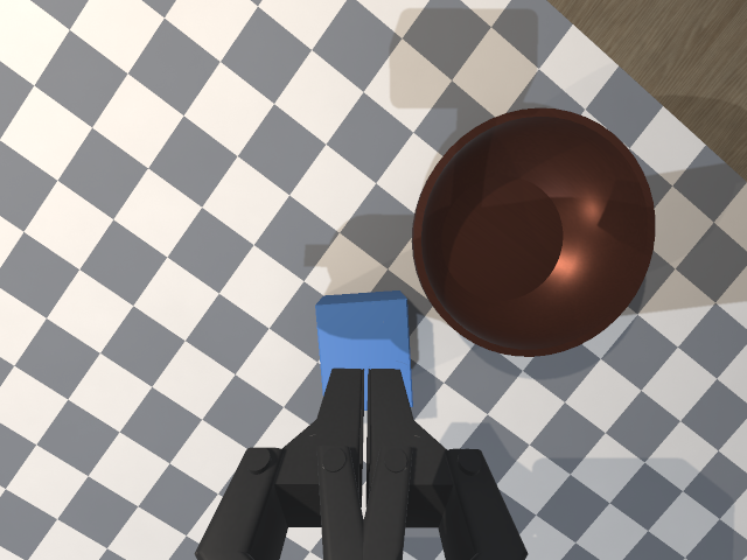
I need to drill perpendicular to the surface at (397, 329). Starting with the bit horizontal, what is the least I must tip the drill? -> roughly 90 degrees
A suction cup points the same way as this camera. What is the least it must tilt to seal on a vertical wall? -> roughly 84 degrees
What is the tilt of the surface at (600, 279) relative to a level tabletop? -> roughly 65 degrees
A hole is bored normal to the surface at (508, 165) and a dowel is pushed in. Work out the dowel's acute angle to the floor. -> roughly 49 degrees
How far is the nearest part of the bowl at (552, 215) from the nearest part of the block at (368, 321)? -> roughly 0.009m
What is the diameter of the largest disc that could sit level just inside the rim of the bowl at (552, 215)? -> roughly 0.104m
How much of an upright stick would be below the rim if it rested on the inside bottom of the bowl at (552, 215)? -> roughly 0.032m
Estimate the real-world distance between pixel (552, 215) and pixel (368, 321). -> roughly 0.119m
